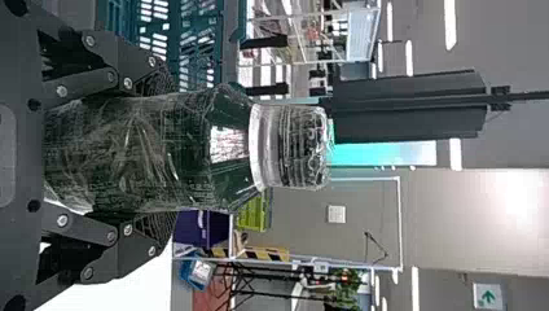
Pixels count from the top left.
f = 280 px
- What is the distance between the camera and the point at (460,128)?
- Roughly 53.7 in
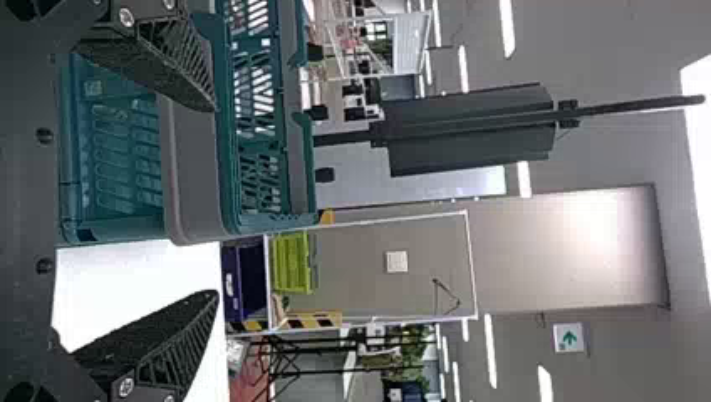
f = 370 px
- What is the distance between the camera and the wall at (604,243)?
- Roughly 83.0 in
